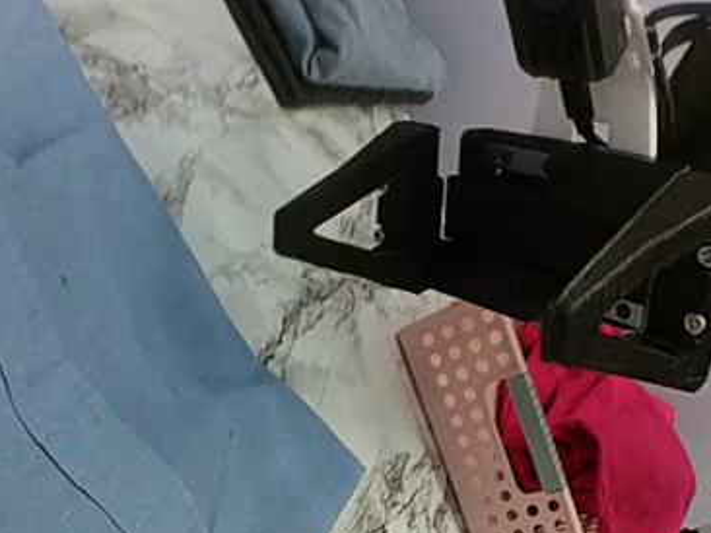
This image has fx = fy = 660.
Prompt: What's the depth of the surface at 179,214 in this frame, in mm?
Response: Roughly 319mm.

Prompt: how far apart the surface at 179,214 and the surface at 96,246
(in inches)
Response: Best guess: 3.1in.

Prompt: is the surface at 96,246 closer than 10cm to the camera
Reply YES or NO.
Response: NO.

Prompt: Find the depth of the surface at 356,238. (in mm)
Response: It's about 451mm away.

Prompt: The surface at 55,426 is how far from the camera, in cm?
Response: About 17.5cm.

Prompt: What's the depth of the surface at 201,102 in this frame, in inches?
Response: Looks like 14.7in.

